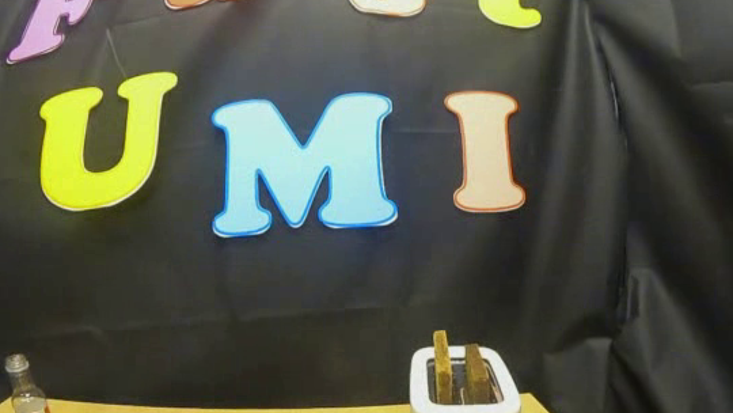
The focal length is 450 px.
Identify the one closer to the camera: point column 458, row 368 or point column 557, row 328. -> point column 458, row 368
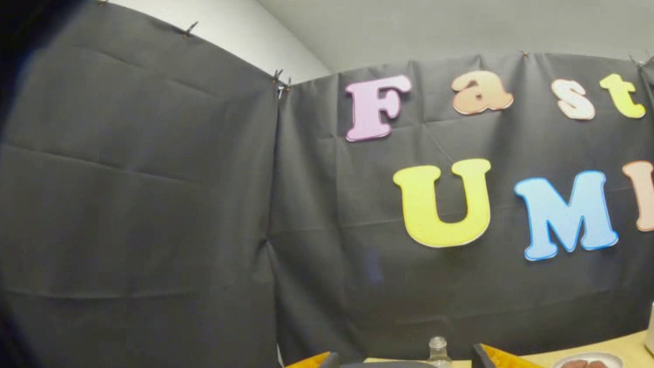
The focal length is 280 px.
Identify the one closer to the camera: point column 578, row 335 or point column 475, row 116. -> point column 578, row 335
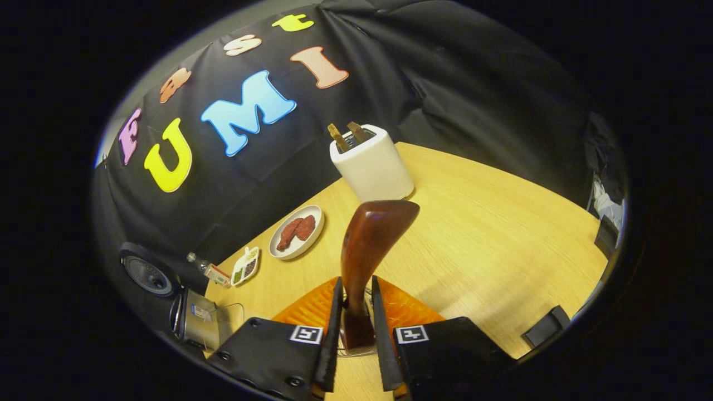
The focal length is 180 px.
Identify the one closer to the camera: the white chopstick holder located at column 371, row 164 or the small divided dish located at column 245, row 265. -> white chopstick holder
